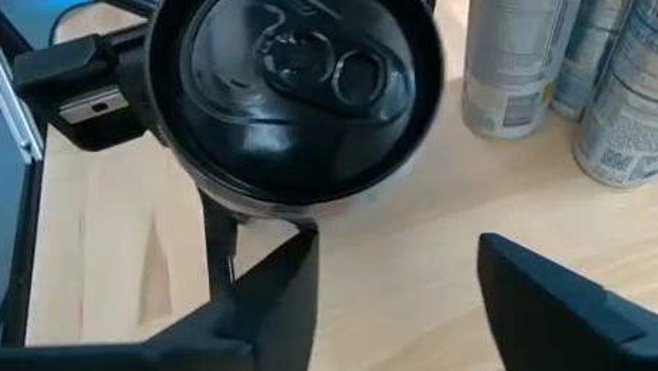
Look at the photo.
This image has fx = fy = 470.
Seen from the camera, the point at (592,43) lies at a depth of 246 mm.
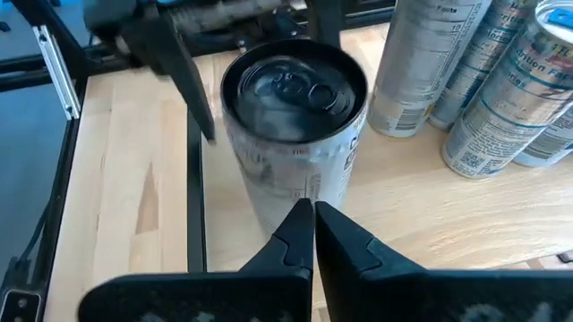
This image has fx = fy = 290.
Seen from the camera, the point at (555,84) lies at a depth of 169 mm.
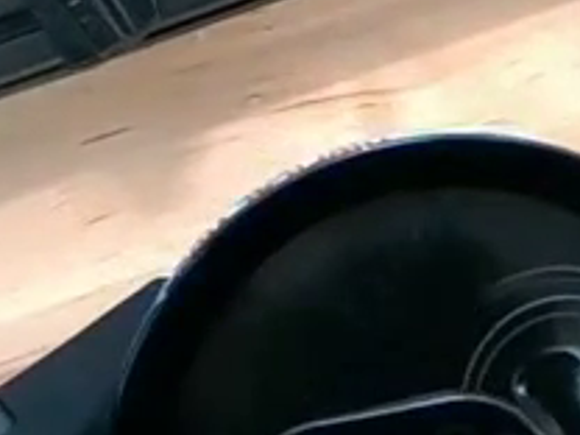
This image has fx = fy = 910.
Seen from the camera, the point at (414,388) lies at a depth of 69 mm.
